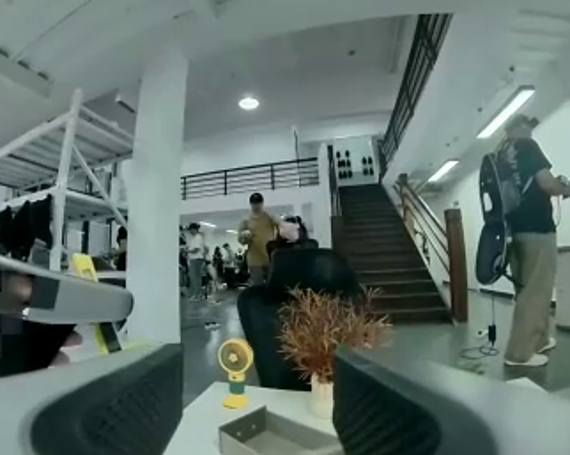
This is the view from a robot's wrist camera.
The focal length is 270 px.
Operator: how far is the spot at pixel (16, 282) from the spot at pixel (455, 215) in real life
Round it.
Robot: around 338 centimeters
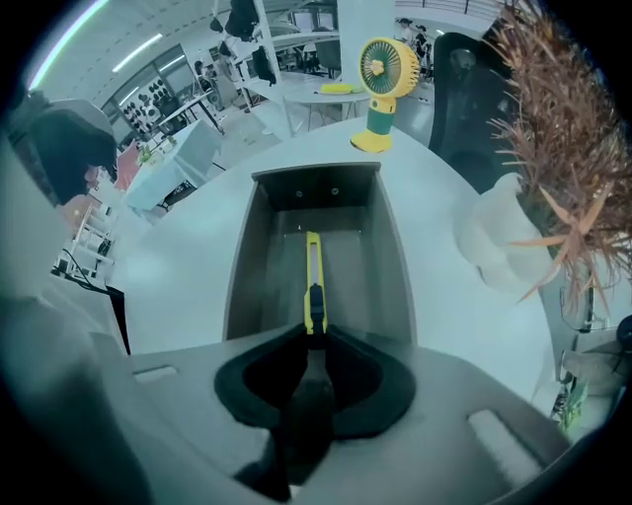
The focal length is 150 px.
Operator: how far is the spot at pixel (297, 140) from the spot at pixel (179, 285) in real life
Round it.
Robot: around 29 centimeters
